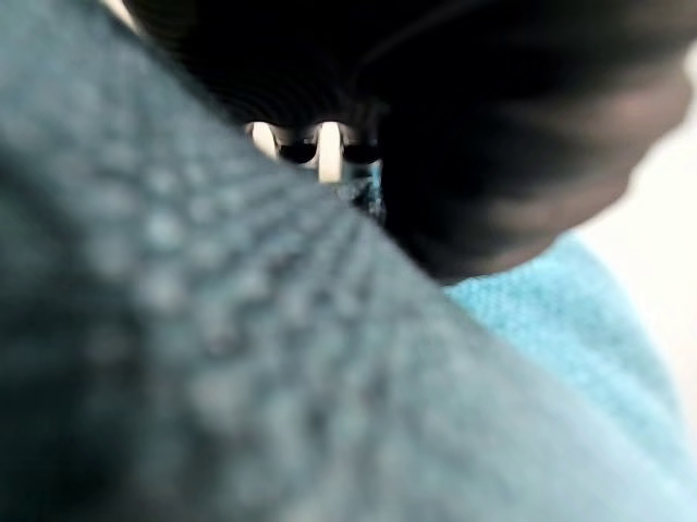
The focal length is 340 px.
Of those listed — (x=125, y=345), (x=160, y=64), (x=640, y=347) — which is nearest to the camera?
(x=125, y=345)

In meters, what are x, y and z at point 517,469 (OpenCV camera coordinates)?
(0.023, 0.027, 0.049)

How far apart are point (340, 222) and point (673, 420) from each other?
0.310 ft

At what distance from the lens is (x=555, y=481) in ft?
0.171

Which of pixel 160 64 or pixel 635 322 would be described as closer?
pixel 160 64

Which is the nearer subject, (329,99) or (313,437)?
(313,437)

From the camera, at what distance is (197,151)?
56mm

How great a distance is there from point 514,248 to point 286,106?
6.2cm

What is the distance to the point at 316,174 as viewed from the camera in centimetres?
13.4

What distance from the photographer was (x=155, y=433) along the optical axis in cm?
4.0

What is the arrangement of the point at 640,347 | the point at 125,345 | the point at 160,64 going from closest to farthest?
the point at 125,345 < the point at 160,64 < the point at 640,347

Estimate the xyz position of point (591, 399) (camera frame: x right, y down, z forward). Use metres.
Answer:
(0.053, 0.027, 0.076)

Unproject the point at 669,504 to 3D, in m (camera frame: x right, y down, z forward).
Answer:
(0.063, 0.045, 0.068)

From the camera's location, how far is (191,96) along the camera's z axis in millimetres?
62

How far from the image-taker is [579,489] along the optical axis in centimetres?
5.4

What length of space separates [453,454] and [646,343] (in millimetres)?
85

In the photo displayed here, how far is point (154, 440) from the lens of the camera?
0.040m

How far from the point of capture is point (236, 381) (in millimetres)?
42

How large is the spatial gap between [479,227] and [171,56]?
6.9 cm

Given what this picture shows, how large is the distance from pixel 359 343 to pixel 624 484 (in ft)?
0.185

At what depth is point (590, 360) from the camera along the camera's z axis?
0.085m

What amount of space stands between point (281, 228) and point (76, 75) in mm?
34

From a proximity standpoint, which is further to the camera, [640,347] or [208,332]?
[640,347]
